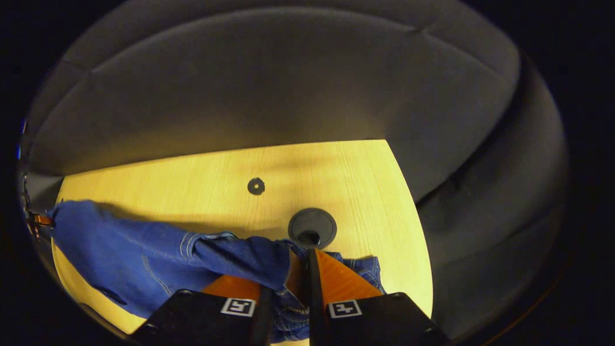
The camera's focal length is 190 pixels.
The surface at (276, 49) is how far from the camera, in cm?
approx. 12.6 centimeters
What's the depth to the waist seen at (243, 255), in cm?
approx. 10.2 centimeters
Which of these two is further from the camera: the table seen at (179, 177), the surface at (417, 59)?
the table seen at (179, 177)
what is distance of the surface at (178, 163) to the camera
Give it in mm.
approx. 289 millimeters
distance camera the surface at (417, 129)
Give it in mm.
approx. 267 millimeters
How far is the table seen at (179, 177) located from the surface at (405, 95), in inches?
approx. 14.9 inches
